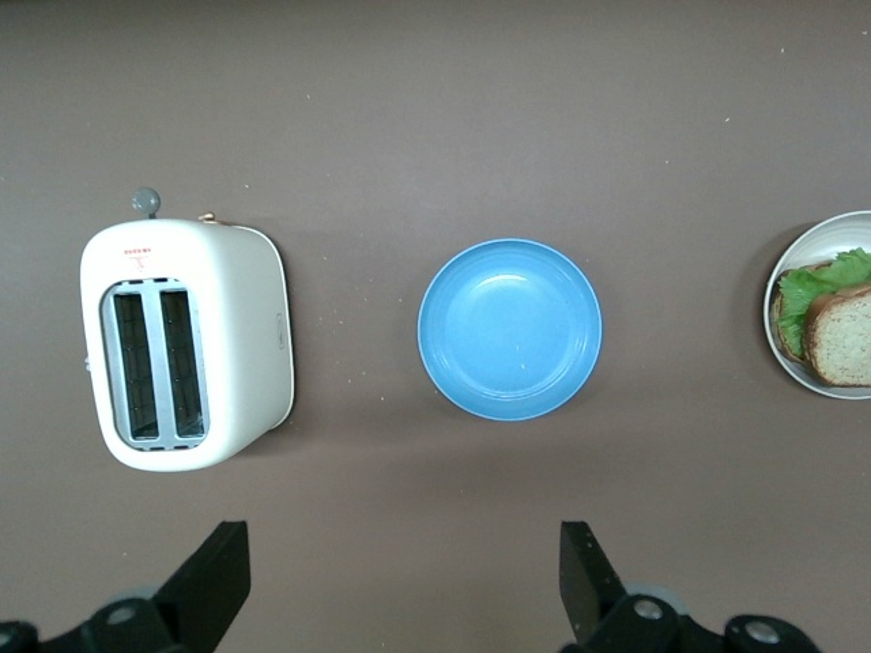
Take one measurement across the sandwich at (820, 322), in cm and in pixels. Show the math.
Real size ≈ 11.9 cm
Opposite edges: (820, 264), (820, 380)
Apparent size = 380 − 264 = 116 px
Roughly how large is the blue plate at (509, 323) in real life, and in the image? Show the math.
Real size ≈ 19.7 cm
Opposite edges: (418, 329), (600, 329)
Apparent size = 600 − 418 = 182 px
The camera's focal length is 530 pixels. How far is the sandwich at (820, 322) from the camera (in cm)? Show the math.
Distance = focal length × real size ÷ apparent size = 530 × 11.9 ÷ 116 = 54.4 cm
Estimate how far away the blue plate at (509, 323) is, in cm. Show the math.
Distance = focal length × real size ÷ apparent size = 530 × 19.7 ÷ 182 = 57.4 cm
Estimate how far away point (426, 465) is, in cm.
61.7
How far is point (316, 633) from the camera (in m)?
0.648
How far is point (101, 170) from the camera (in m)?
0.599
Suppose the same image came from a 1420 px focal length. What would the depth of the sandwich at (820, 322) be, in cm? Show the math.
Distance = focal length × real size ÷ apparent size = 1420 × 11.9 ÷ 116 = 145.7 cm
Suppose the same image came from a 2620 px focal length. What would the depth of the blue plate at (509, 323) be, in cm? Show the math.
Distance = focal length × real size ÷ apparent size = 2620 × 19.7 ÷ 182 = 283.6 cm
